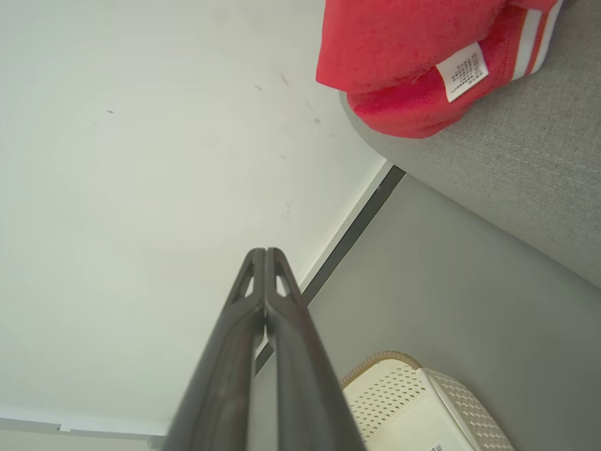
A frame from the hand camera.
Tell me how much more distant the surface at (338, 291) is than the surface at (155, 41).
31.8 centimeters
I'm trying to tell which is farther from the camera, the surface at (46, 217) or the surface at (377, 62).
the surface at (46, 217)
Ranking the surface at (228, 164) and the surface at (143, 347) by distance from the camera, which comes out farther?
the surface at (143, 347)
